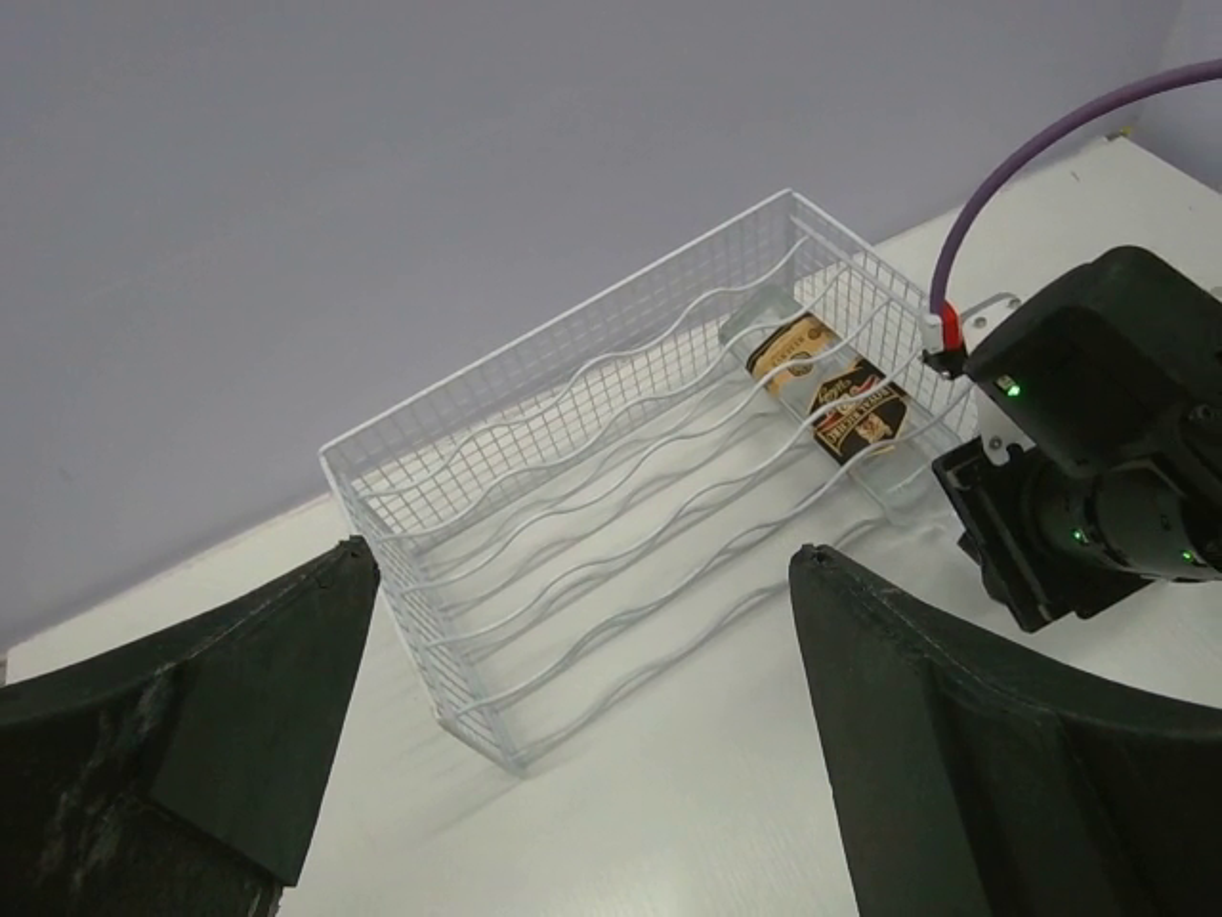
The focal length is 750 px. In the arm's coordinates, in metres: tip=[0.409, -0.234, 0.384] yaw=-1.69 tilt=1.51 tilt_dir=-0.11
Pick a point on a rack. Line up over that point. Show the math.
Rack: at (537, 501)
Where the gripper would land: (702, 862)
Error right in the image ≈ -0.112 m
Error up in the image ≈ 0.257 m
Image right, in the arm's axes = (cos(yaw), sin(yaw)) = (cos(-1.69), sin(-1.69)) = (-0.119, -0.993)
Image up, in the arm's axes = (-sin(yaw), cos(yaw)) = (0.993, -0.119)
Move = error right × image right + error up × image up = -0.112 × (-0.119, -0.993) + 0.257 × (0.993, -0.119) = (0.269, 0.081) m
Goal = tip + move = (0.409, -0.234) + (0.269, 0.081) = (0.678, -0.153) m
Distance to move = √(0.269² + 0.081²) = 0.281 m
Already lined up (within 0.02 m)? 0.281 ≥ 0.02, so no
